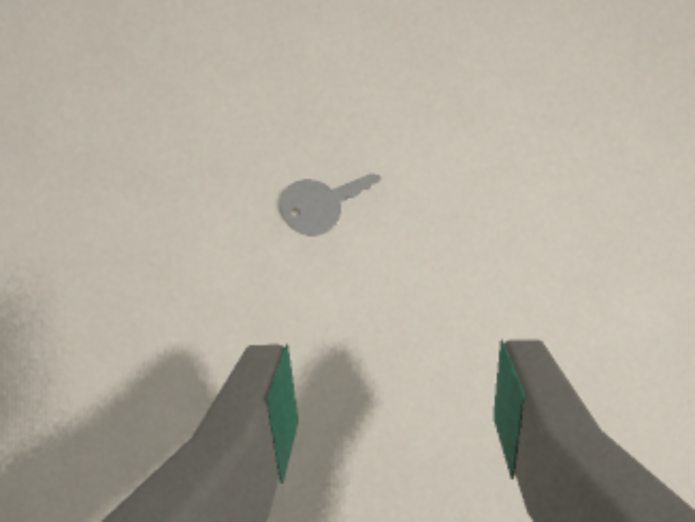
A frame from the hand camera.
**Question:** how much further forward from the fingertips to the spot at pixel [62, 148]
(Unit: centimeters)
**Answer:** 8.9 centimeters

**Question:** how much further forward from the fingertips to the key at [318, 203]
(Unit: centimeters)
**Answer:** 10.0 centimeters

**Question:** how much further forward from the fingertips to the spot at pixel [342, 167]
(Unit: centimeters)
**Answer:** 12.1 centimeters

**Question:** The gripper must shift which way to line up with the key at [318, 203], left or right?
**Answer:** left

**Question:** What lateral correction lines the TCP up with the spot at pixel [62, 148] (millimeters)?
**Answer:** left: 124 millimeters

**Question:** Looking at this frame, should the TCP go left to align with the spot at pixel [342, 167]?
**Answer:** yes

